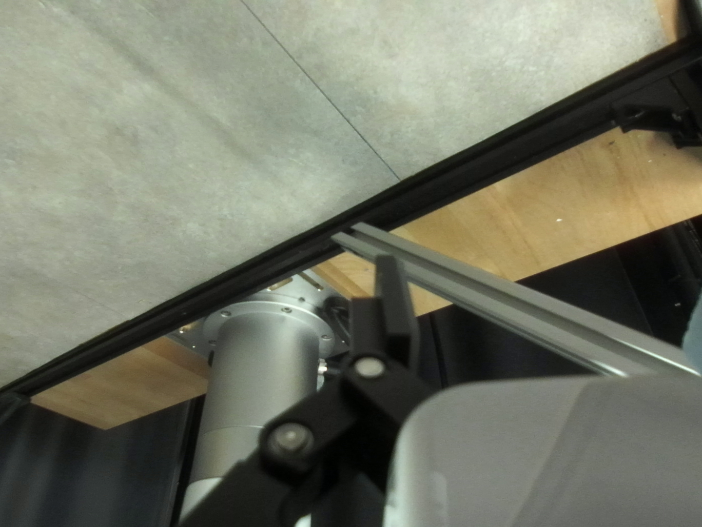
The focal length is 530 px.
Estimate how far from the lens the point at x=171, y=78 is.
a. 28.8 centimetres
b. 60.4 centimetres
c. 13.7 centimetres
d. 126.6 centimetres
a
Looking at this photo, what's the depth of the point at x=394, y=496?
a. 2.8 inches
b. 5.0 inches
a
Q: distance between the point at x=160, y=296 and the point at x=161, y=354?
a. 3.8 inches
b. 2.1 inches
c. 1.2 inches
a
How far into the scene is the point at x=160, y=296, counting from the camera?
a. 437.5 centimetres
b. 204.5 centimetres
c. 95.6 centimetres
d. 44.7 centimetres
d
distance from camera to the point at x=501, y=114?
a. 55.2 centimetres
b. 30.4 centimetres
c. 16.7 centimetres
b
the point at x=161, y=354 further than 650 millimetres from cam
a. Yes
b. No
b
